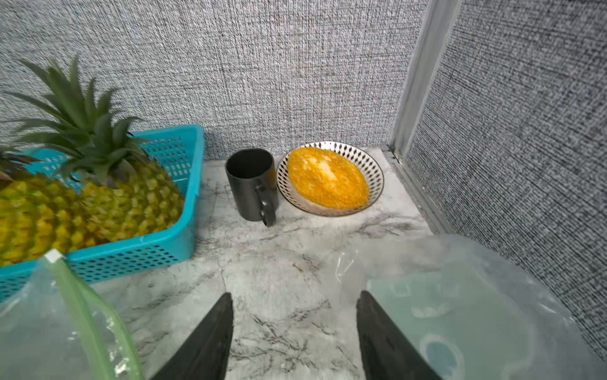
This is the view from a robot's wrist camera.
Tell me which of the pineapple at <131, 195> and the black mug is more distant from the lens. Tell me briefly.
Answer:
The black mug.
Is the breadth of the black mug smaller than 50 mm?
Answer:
no
